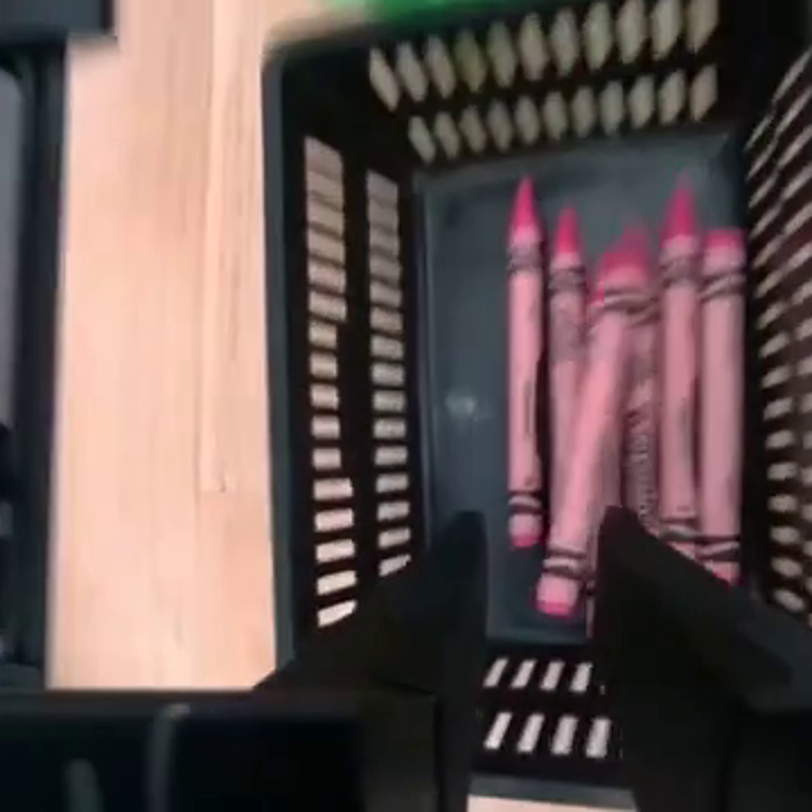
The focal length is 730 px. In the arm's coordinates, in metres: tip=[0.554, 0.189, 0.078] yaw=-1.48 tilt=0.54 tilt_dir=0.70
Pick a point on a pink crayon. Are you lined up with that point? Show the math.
Pink crayon: pixel (616, 296)
Going straight down, the gripper lands at: (615, 510)
Offset right in the image ≈ 0.002 m
Offset up in the image ≈ 0.052 m
Image right, in the arm's axes = (cos(yaw), sin(yaw)) = (cos(-1.48), sin(-1.48)) = (0.091, -0.996)
Image up, in the arm's axes = (-sin(yaw), cos(yaw)) = (0.996, 0.091)
Move = offset right × image right + offset up × image up = 0.002 × (0.091, -0.996) + 0.052 × (0.996, 0.091) = (0.052, 0.003) m
New position = tip + move = (0.554, 0.189) + (0.052, 0.003) = (0.606, 0.192) m
Length of the move = √(0.052² + 0.003²) = 0.052 m
Lined up (within 0.02 m)? 0.052 ≥ 0.02, so no
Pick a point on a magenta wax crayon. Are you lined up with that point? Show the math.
Magenta wax crayon: pixel (526, 258)
Going straight down, the gripper lands at: (615, 510)
Offset right in the image ≈ -0.019 m
Offset up in the image ≈ 0.063 m
Image right, in the arm's axes = (cos(yaw), sin(yaw)) = (cos(-1.48), sin(-1.48)) = (0.091, -0.996)
Image up, in the arm's axes = (-sin(yaw), cos(yaw)) = (0.996, 0.091)
Move = offset right × image right + offset up × image up = -0.019 × (0.091, -0.996) + 0.063 × (0.996, 0.091) = (0.061, 0.025) m
New position = tip + move = (0.554, 0.189) + (0.061, 0.025) = (0.615, 0.214) m
Length of the move = √(0.061² + 0.025²) = 0.066 m
Lined up (within 0.02 m)? 0.066 ≥ 0.02, so no
